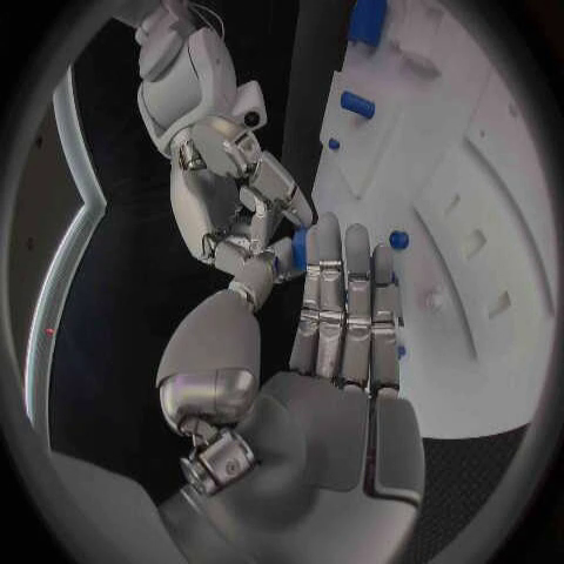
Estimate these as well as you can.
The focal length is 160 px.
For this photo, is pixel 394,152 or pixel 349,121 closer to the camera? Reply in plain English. Pixel 394,152 sits closer.
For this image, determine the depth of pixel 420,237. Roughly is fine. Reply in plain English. Approximately 111 millimeters.
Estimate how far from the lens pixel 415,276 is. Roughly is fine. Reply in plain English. 120 millimeters from the camera.
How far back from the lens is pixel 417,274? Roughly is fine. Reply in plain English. Roughly 117 millimeters.
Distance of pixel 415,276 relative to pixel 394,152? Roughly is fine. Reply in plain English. 103 millimeters or so.
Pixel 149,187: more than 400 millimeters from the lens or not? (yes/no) Yes.
